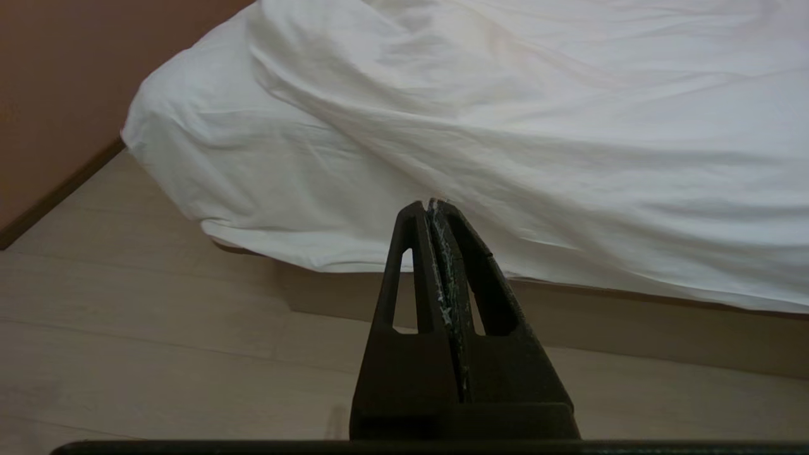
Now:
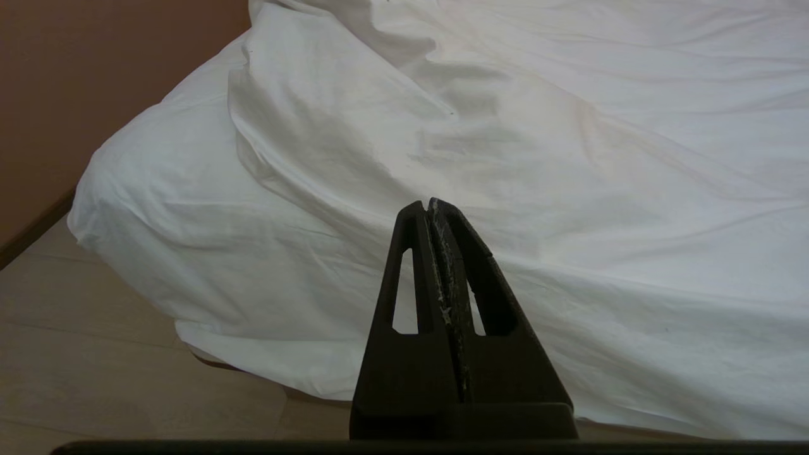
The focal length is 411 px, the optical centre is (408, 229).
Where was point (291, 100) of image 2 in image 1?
[292, 27]
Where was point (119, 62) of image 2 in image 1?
[137, 42]
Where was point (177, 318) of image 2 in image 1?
[202, 219]
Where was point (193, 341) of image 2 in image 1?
[216, 234]
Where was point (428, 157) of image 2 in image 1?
[386, 59]
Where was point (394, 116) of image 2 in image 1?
[364, 34]
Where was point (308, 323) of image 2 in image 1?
[305, 211]
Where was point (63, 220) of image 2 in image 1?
[92, 179]
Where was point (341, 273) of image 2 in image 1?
[329, 160]
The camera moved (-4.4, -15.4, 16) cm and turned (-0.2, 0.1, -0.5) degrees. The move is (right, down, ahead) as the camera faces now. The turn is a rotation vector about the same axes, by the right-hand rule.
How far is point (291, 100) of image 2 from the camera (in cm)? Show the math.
Match in image 1: (292, 27)
Lens distortion: small
Corrected for the turn = (292, 27) rotated by (0.2, -0.1, 0.5) degrees = (293, 24)
Shift in y = 24 − 100 = -76 px
Pixels from centre = 24 − 229 = -205 px
Depth = (focal length × move down − pixels from centre × move ahead) ÷ shift = (411 × (-15.4) − (-205) × 16) ÷ (-76) = (-6329.4 − (-3280)) ÷ (-76) = -3049.4 ÷ (-76) = 40.1 cm
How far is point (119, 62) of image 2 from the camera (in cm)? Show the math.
Match in image 1: (137, 42)
Lens distortion: small
Corrected for the turn = (137, 42) rotated by (0.2, -0.1, 0.5) degrees = (137, 38)
Shift in y = 38 − 62 = -24 px
Pixels from centre = 38 − 229 = -191 px
Depth = (focal length × move down − pixels from centre × move ahead) ÷ shift = (411 × (-15.4) − (-191) × 16) ÷ (-24) = (-6329.4 − (-3056)) ÷ (-24) = -3273.4 ÷ (-24) = 136.4 cm
